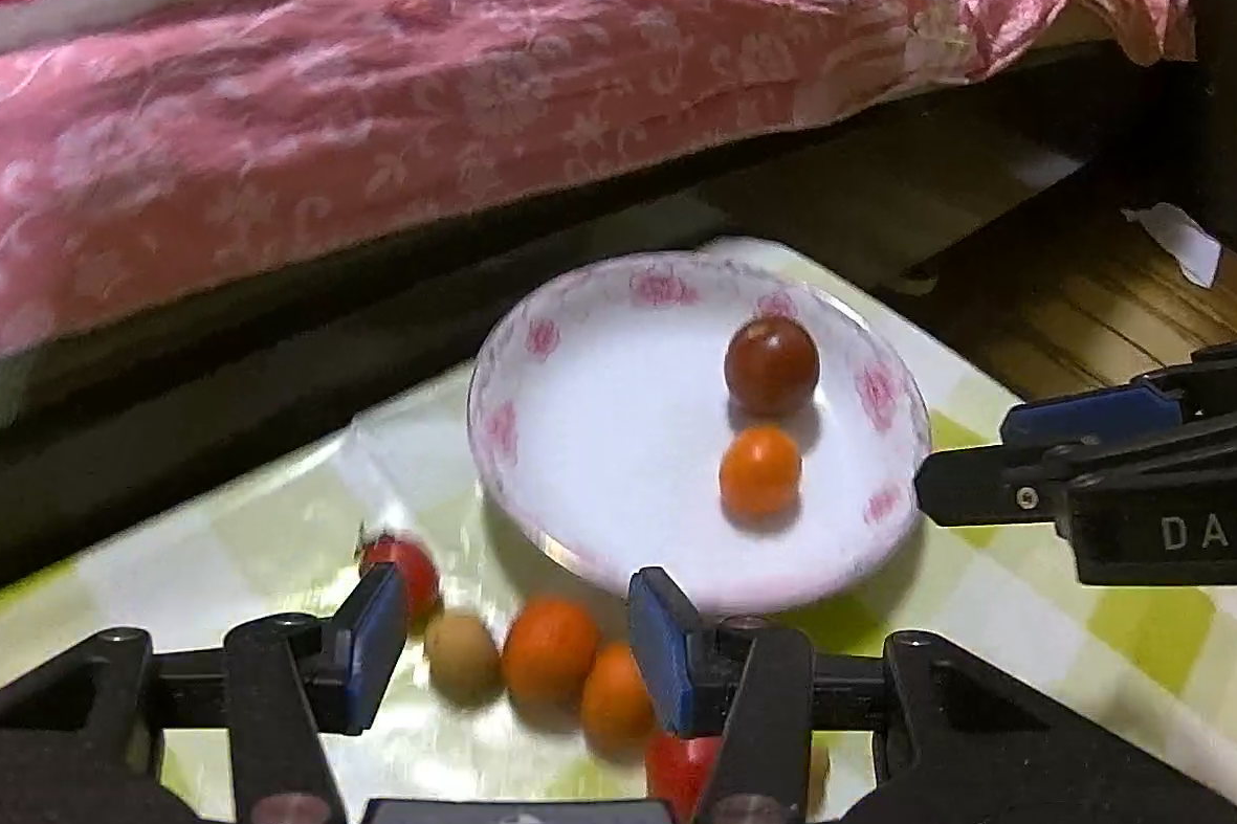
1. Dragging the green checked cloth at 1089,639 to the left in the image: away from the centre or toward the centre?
toward the centre
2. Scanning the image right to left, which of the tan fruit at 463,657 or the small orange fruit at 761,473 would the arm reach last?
the tan fruit
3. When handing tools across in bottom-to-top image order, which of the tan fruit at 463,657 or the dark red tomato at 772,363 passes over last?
the dark red tomato
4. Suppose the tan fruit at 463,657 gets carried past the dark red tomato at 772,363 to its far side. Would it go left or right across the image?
right
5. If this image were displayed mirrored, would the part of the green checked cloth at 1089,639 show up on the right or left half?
left
